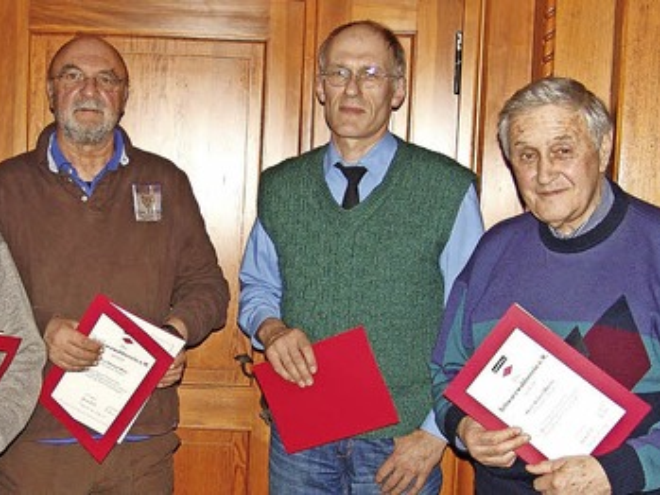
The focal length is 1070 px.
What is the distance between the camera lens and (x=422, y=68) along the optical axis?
11.9 ft

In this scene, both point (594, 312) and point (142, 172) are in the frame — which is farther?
point (142, 172)

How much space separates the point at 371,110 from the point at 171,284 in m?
0.78

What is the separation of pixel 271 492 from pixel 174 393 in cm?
41

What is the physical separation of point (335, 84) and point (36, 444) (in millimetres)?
1317

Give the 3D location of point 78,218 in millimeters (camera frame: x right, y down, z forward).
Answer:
(-718, -84, 3059)

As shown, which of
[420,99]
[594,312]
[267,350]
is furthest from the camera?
[420,99]

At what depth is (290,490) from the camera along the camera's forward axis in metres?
3.01

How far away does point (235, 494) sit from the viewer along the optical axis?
3.77m

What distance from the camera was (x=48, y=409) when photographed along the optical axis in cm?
296

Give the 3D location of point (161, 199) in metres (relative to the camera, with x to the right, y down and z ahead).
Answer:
(-0.50, -0.14, 3.19)

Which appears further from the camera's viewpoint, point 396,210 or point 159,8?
point 159,8

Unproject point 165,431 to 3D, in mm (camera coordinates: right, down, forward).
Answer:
(-482, 540, 3137)

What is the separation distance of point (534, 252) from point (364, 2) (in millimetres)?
1426

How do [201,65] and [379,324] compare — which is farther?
[201,65]

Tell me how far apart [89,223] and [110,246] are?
9 centimetres

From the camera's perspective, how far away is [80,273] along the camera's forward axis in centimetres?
303

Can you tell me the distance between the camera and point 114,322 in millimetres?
2894

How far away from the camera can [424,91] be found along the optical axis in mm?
3626

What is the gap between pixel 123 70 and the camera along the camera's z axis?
327 cm

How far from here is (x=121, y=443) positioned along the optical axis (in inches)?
120

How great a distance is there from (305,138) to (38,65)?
0.95 m

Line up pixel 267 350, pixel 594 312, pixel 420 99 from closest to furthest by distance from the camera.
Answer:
pixel 594 312
pixel 267 350
pixel 420 99
